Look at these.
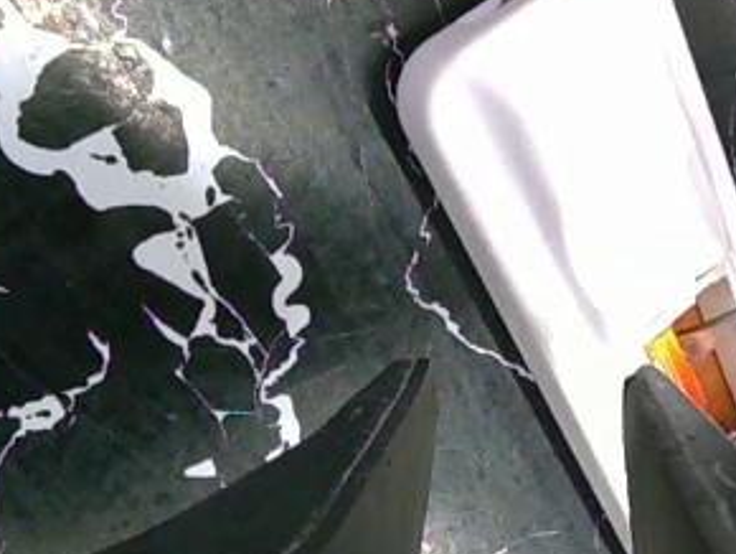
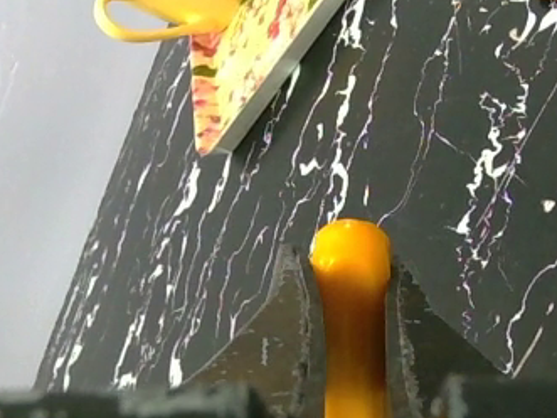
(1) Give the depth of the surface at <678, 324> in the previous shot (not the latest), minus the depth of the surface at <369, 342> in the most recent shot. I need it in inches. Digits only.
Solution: 1.8
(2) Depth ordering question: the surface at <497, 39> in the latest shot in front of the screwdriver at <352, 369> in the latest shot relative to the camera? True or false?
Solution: False
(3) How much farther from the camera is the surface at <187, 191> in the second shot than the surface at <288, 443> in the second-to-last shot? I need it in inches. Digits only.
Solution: 13.0
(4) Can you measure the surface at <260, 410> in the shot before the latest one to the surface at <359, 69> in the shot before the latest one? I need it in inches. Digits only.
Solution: 2.1
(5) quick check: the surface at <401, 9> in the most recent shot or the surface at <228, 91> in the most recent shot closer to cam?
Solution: surface at <401, 9> in the most recent shot
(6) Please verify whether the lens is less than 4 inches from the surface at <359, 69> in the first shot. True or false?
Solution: False
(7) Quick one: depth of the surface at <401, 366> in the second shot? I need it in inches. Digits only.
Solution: 3.4
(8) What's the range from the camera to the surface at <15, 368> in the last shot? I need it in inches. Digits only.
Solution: 27.4
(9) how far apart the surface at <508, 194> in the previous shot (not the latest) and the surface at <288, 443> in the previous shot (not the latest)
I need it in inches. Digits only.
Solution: 2.1
